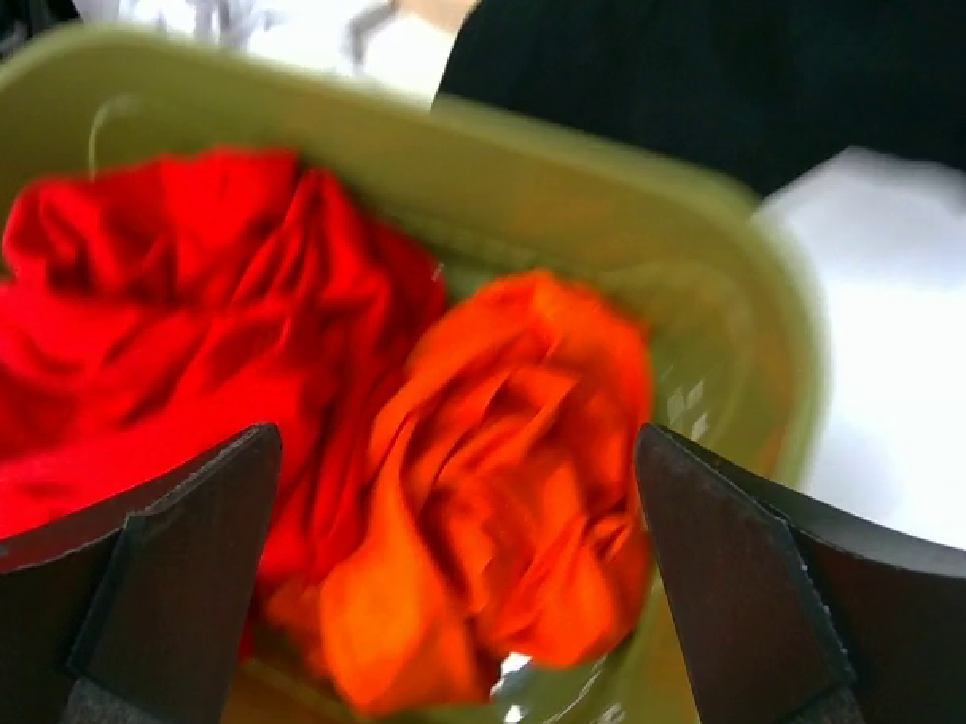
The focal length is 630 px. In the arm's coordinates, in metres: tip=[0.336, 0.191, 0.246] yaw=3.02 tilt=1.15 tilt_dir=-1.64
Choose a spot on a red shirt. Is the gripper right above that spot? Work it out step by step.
Red shirt: pixel (186, 304)
Going straight down, the gripper lands at: (494, 482)
Offset right in the picture ≈ -0.132 m
Offset up in the picture ≈ 0.077 m
Picture right, in the arm's axes = (cos(yaw), sin(yaw)) = (cos(3.02), sin(3.02)) = (-0.993, 0.121)
Picture up, in the arm's axes = (-sin(yaw), cos(yaw)) = (-0.121, -0.993)
Move = offset right × picture right + offset up × picture up = -0.132 × (-0.993, 0.121) + 0.077 × (-0.121, -0.993) = (0.122, -0.092) m
New position = tip + move = (0.336, 0.191) + (0.122, -0.092) = (0.458, 0.099) m
Length of the move = √(0.122² + (-0.092)²) = 0.153 m
Lined up (within 0.02 m)? 0.153 ≥ 0.02, so no
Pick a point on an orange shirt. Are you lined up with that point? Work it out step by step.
Orange shirt: pixel (505, 447)
Going straight down, the gripper lands at: (494, 482)
Offset right in the picture ≈ 0.004 m
Offset up in the picture ≈ 0.016 m
Picture right, in the arm's axes = (cos(yaw), sin(yaw)) = (cos(3.02), sin(3.02)) = (-0.993, 0.121)
Picture up, in the arm's axes = (-sin(yaw), cos(yaw)) = (-0.121, -0.993)
Move = offset right × picture right + offset up × picture up = 0.004 × (-0.993, 0.121) + 0.016 × (-0.121, -0.993) = (-0.006, -0.015) m
New position = tip + move = (0.336, 0.191) + (-0.006, -0.015) = (0.330, 0.176) m
Length of the move = √((-0.006)² + (-0.015)²) = 0.016 m
Lined up (within 0.02 m)? 0.016 < 0.02, so yes
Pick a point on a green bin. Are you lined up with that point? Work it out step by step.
Green bin: pixel (584, 161)
Going straight down, the gripper lands at: (494, 482)
Offset right in the picture ≈ 0.042 m
Offset up in the picture ≈ 0.117 m
Picture right, in the arm's axes = (cos(yaw), sin(yaw)) = (cos(3.02), sin(3.02)) = (-0.993, 0.121)
Picture up, in the arm's axes = (-sin(yaw), cos(yaw)) = (-0.121, -0.993)
Move = offset right × picture right + offset up × picture up = 0.042 × (-0.993, 0.121) + 0.117 × (-0.121, -0.993) = (-0.056, -0.111) m
New position = tip + move = (0.336, 0.191) + (-0.056, -0.111) = (0.280, 0.080) m
Length of the move = √((-0.056)² + (-0.111)²) = 0.124 m
Lined up (within 0.02 m)? 0.124 ≥ 0.02, so no
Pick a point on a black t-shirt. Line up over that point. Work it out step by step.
Black t-shirt: pixel (712, 66)
Going straight down, the gripper lands at: (494, 482)
Offset right in the picture ≈ 0.116 m
Offset up in the picture ≈ 0.210 m
Picture right, in the arm's axes = (cos(yaw), sin(yaw)) = (cos(3.02), sin(3.02)) = (-0.993, 0.121)
Picture up, in the arm's axes = (-sin(yaw), cos(yaw)) = (-0.121, -0.993)
Move = offset right × picture right + offset up × picture up = 0.116 × (-0.993, 0.121) + 0.210 × (-0.121, -0.993) = (-0.141, -0.194) m
New position = tip + move = (0.336, 0.191) + (-0.141, -0.194) = (0.195, -0.003) m
Length of the move = √((-0.141)² + (-0.194)²) = 0.240 m
Lined up before moving (within 0.02 m)? 0.240 ≥ 0.02, so no
